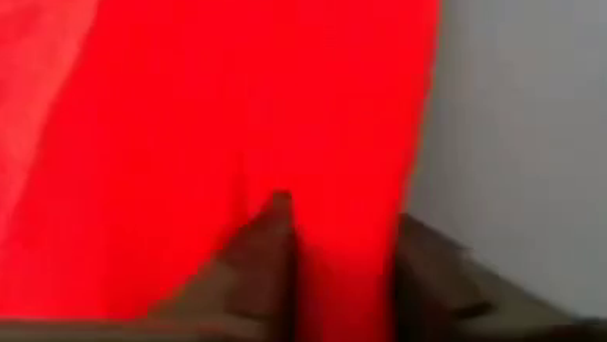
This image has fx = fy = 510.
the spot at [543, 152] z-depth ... 11.4 centimetres
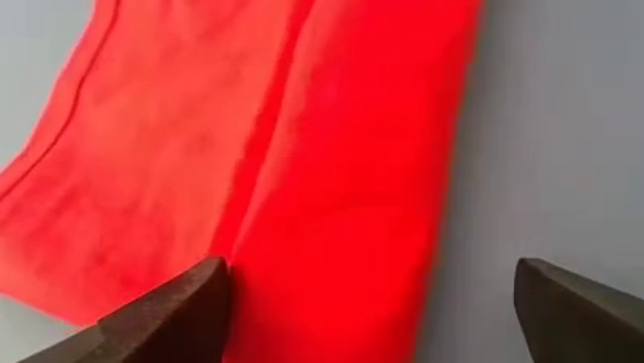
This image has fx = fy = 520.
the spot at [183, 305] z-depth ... 8.1 centimetres
